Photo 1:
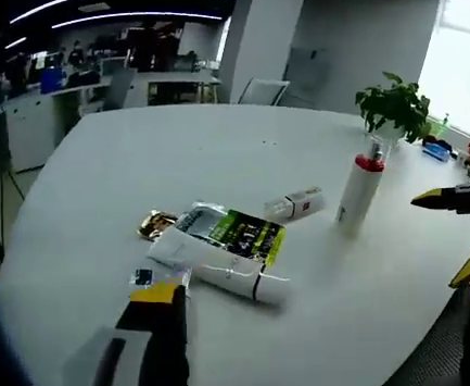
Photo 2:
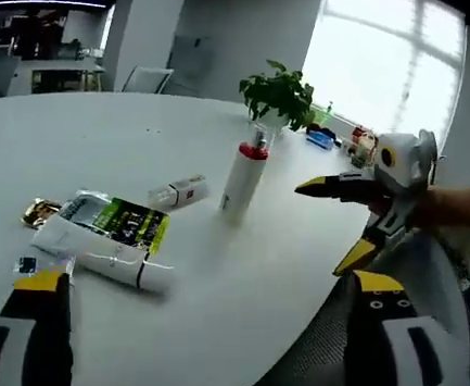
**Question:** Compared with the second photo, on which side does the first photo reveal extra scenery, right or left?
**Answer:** left

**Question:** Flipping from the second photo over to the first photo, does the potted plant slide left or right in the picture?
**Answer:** right

